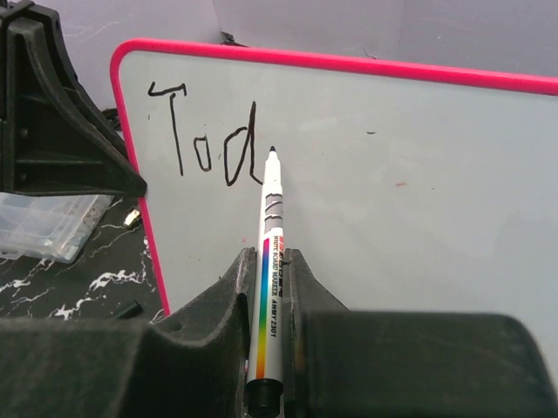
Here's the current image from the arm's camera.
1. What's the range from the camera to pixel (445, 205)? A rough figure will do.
It's about 200 mm away.
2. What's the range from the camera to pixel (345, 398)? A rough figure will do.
It's about 30 mm away.
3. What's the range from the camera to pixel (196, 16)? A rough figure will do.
It's about 758 mm away.
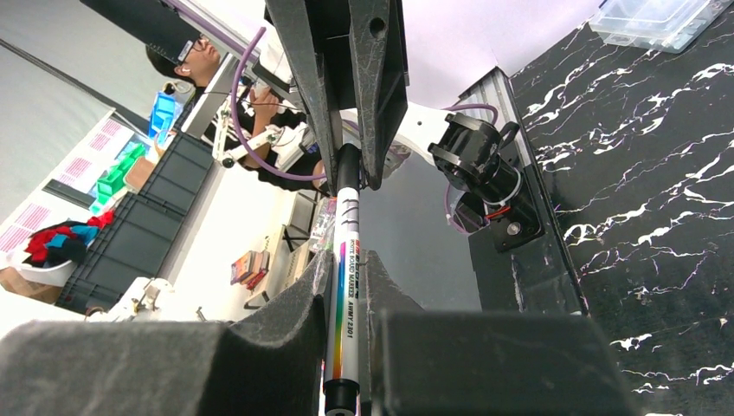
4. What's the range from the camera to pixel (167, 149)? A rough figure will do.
It's about 2416 mm away.
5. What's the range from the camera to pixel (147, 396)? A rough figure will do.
It's about 30 mm away.
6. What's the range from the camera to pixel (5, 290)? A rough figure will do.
It's about 1841 mm away.
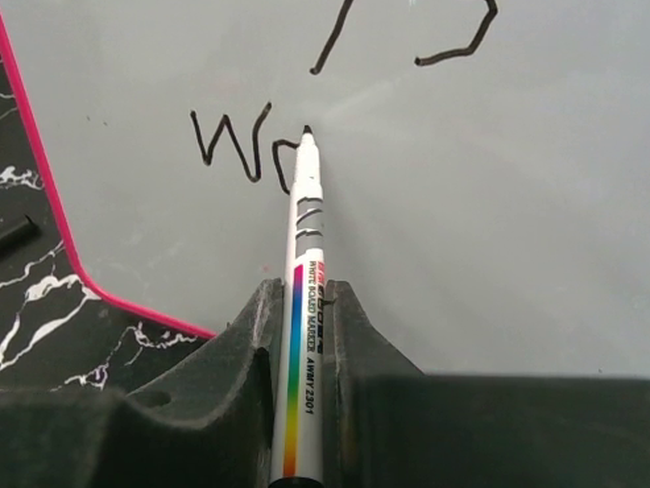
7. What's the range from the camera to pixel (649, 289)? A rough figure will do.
It's about 191 mm away.
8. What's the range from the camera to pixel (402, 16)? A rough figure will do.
It's about 164 mm away.
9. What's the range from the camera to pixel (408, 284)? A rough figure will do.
It's about 233 mm away.
